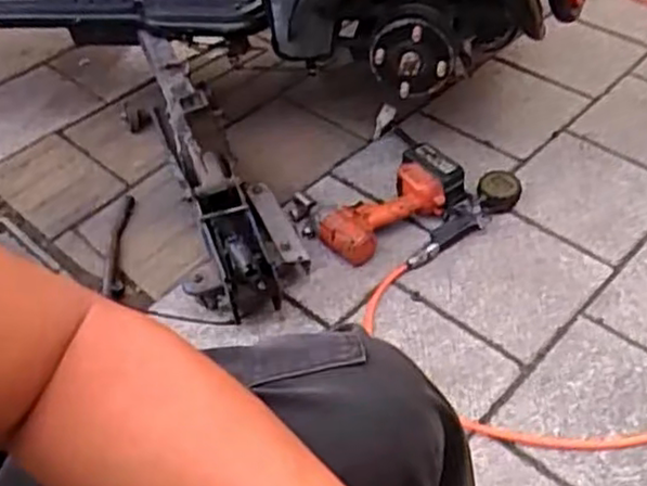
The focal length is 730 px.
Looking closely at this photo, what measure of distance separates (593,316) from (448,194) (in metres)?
0.292

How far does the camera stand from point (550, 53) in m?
1.426

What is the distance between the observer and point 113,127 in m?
1.386

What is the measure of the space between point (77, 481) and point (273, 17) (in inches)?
36.27

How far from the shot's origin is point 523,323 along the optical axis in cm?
103.1

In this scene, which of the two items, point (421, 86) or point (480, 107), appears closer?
point (421, 86)

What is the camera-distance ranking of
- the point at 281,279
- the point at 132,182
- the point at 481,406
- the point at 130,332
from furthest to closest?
the point at 132,182 > the point at 281,279 > the point at 481,406 > the point at 130,332

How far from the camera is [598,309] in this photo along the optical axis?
104.1cm

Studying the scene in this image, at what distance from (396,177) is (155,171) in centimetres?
43.2

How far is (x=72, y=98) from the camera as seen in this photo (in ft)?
4.936

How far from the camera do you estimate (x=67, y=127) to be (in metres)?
1.402

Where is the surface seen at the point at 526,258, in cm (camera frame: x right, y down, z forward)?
(31.1, 2.4, 111.7)

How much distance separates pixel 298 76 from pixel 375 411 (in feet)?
3.293

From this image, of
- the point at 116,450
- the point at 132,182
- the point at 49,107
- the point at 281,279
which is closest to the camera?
the point at 116,450

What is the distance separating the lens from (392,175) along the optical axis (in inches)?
48.53

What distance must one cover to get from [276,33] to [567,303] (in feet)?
2.001

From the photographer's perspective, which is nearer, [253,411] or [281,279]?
[253,411]

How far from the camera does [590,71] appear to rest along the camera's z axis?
140.8 cm

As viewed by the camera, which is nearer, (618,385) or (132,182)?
(618,385)

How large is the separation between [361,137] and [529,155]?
302 millimetres

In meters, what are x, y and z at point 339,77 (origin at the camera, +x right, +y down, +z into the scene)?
(0.029, -0.293, 1.298)

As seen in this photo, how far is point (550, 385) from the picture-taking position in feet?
3.170

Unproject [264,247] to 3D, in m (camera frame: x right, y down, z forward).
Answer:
(-0.088, 0.007, 1.107)
